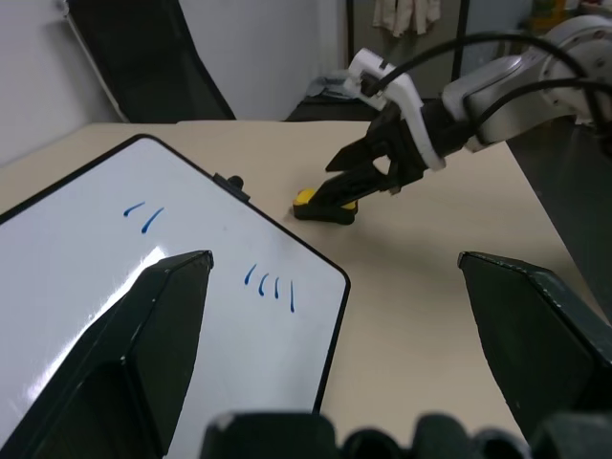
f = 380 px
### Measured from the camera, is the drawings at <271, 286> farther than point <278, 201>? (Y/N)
N

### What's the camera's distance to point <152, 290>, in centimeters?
7 cm

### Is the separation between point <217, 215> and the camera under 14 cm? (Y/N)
N

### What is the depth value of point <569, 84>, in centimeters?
24 cm

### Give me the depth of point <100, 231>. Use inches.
9 in

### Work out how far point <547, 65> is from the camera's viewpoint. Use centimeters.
26 cm

